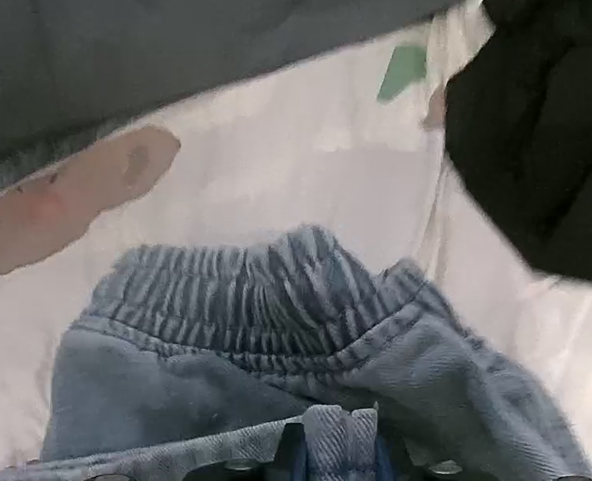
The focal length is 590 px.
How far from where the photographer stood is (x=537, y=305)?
9.58 inches

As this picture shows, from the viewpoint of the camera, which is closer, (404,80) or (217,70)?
(404,80)

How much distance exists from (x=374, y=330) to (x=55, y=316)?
0.250m

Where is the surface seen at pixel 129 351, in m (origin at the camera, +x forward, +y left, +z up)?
(0.205, 0.059, -0.038)

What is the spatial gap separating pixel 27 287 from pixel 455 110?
0.291 m

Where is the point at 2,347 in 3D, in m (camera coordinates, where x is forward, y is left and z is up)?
(0.347, 0.187, -0.063)

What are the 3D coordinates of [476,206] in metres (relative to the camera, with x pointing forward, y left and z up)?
(0.291, -0.089, 0.018)

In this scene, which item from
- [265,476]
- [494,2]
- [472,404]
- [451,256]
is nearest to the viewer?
[265,476]

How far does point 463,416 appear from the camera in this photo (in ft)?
0.503

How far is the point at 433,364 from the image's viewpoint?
0.158m

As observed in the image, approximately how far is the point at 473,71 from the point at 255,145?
0.143 metres

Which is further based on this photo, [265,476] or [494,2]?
[494,2]

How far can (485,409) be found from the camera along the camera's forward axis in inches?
5.98

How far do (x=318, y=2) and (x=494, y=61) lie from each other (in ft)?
0.454

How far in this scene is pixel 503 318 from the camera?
0.246 m

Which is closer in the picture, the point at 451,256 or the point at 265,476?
the point at 265,476

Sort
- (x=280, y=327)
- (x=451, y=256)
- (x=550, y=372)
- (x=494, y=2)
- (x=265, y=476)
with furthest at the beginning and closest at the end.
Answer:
(x=494, y=2) > (x=451, y=256) > (x=550, y=372) > (x=280, y=327) > (x=265, y=476)

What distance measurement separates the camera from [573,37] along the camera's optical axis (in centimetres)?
28.0

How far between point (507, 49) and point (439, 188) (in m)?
0.093

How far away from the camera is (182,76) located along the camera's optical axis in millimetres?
441

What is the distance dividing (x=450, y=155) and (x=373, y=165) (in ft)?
0.142

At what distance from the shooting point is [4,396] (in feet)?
1.054

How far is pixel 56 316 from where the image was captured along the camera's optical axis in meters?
0.349
